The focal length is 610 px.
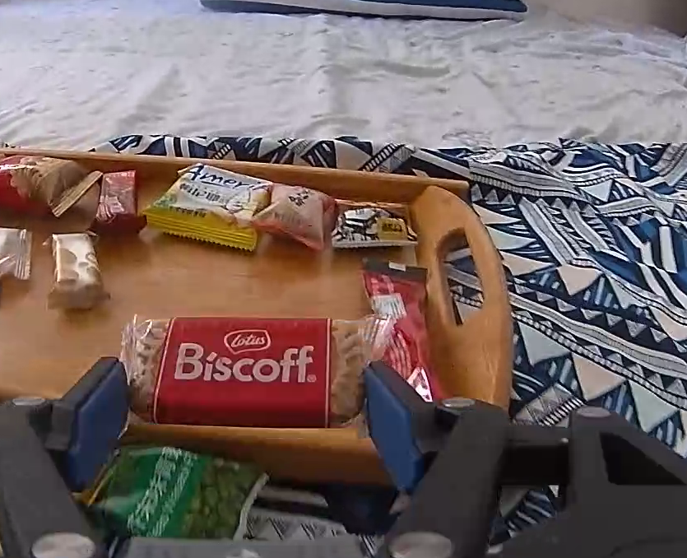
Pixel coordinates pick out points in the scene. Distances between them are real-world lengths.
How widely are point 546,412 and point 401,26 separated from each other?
90.0 centimetres

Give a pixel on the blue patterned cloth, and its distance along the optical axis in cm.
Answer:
(665, 276), 38.1 cm

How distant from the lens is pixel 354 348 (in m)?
0.15

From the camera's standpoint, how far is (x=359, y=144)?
0.46 meters

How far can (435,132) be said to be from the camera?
0.59m

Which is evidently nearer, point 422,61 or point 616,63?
point 422,61

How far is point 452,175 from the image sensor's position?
0.46 meters

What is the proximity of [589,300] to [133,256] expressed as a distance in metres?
0.27

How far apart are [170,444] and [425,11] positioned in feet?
3.48

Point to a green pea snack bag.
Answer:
(183, 491)

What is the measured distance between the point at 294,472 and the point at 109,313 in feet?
0.46

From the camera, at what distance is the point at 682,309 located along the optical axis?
1.157 feet

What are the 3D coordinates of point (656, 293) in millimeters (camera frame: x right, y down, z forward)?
(206, 13, 366)

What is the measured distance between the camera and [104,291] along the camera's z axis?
0.30 meters

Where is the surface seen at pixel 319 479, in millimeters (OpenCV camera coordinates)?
(-8, 78, 231)

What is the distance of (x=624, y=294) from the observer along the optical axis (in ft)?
1.16

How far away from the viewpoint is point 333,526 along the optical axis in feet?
0.73

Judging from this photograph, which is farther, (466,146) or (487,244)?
(466,146)

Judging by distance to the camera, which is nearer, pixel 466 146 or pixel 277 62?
pixel 466 146
